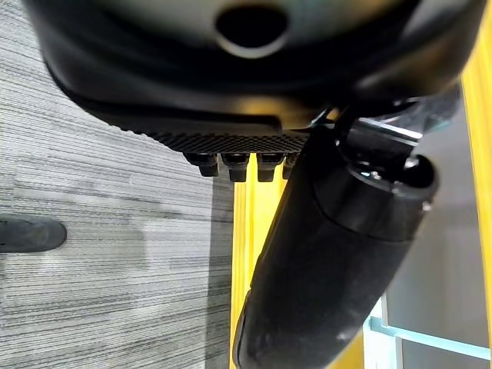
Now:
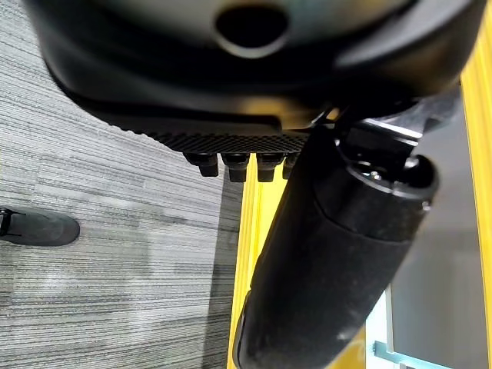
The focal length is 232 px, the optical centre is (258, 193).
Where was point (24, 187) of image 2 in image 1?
[3, 192]
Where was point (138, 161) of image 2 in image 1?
[122, 156]
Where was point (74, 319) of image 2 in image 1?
[71, 323]
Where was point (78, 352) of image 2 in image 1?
[79, 355]
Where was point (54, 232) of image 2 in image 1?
[40, 237]
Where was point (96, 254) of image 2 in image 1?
[87, 256]
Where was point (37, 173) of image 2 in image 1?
[14, 176]
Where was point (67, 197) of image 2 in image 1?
[49, 199]
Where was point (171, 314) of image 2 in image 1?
[170, 309]
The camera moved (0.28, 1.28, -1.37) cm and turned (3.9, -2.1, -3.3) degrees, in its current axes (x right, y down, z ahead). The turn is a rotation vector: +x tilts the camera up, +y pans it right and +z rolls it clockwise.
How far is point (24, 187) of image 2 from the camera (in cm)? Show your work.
Same point in image 1: (3, 192)
Lens distortion: small
Corrected for the turn = (3, 192) rotated by (-3.9, 2.1, 3.3) degrees = (21, 194)
Disparity in y = 194 - 187 = 7 px, too small to triangulate
Depth ≈ 45.8 cm
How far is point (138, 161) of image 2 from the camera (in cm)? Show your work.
Same point in image 1: (122, 156)
Lens distortion: small
Corrected for the turn = (122, 156) rotated by (-3.9, 2.1, 3.3) degrees = (136, 165)
Disparity in y = 165 - 161 = 4 px, too small to triangulate
Depth ≈ 57.7 cm
